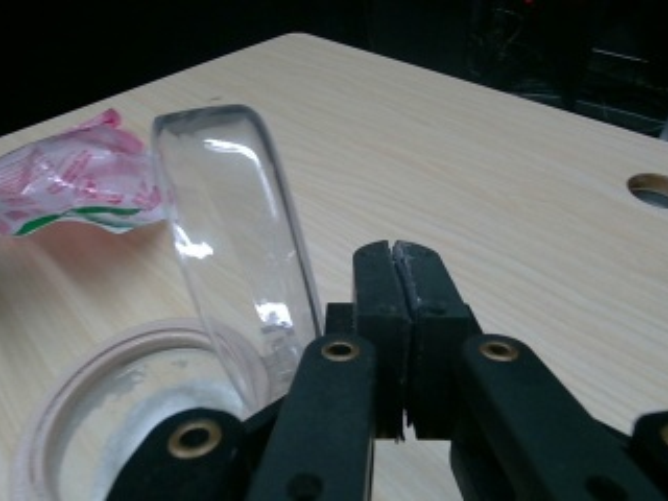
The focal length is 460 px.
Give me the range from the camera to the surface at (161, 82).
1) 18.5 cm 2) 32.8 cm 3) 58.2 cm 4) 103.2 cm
3)
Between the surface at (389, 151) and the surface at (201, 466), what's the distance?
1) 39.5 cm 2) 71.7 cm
1)
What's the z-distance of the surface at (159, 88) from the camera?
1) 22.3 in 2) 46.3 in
1)
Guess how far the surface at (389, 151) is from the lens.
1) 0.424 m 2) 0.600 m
1)
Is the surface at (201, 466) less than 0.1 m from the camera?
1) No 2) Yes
2)
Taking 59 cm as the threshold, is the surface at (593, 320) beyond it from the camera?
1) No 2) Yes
1)
